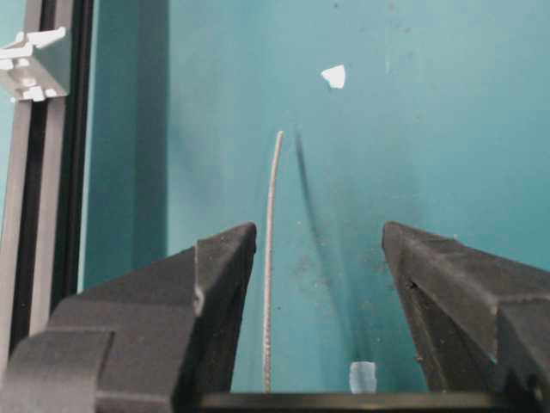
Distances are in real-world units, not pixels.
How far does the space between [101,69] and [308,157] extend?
0.336ft

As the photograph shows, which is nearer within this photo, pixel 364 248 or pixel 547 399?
pixel 547 399

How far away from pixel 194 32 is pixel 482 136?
5.22 inches

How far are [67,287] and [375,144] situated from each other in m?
0.130

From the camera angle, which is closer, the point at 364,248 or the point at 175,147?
the point at 364,248

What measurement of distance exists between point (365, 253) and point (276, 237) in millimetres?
35

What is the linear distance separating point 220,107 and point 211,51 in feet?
0.093

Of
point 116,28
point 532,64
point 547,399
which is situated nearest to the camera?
point 547,399

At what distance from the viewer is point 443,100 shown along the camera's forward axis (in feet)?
0.757

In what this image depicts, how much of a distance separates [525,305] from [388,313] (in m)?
0.123

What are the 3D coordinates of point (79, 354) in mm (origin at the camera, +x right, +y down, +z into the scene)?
(-25, 18, 73)

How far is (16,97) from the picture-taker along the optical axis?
20.2 cm

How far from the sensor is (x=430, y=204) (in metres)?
0.217

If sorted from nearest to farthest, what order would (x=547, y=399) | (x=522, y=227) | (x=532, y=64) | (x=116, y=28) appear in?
(x=547, y=399) → (x=522, y=227) → (x=532, y=64) → (x=116, y=28)

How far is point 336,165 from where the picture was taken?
0.226m

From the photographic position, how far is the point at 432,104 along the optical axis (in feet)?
0.756

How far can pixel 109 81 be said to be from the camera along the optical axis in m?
0.247

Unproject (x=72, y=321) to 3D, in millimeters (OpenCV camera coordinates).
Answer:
(-29, 15, 80)

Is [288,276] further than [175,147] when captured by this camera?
No

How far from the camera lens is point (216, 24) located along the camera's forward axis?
0.827ft

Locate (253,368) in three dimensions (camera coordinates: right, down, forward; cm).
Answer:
(-0.7, 5.6, 20.4)

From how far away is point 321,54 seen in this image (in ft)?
0.796

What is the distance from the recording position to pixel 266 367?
0.202 meters
